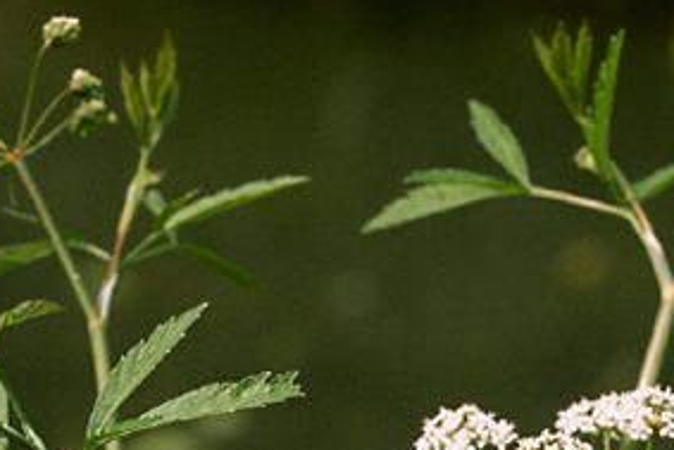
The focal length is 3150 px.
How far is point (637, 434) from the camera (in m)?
0.467
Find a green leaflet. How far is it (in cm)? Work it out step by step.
Location: (208, 403)
Endpoints: (91, 434), (296, 379)
Size in pixels = sqrt((296 - 91)**2 + (434 - 379)**2) = 212 px
True size ~ 3.0 cm
Distance from the camera = focal length * true size / size in pixels = 3150 * 3.0 / 212 = 44.6 cm
